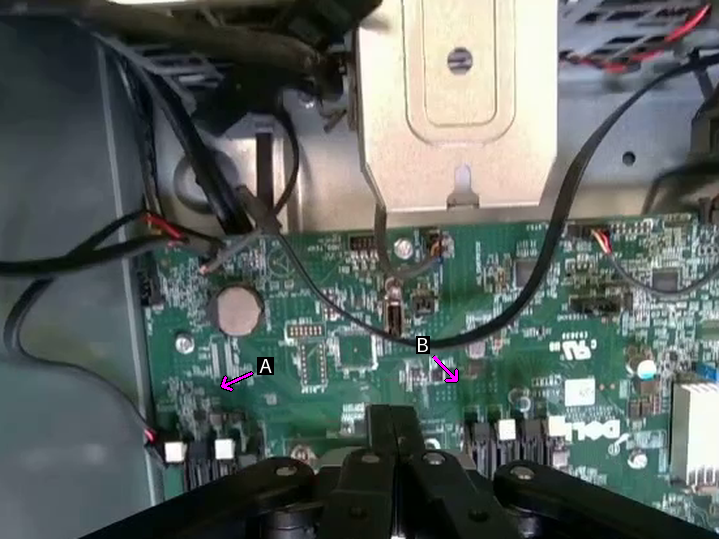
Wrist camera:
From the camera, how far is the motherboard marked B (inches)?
The camera is 8.7 inches from the motherboard marked B.

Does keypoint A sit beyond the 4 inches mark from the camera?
yes

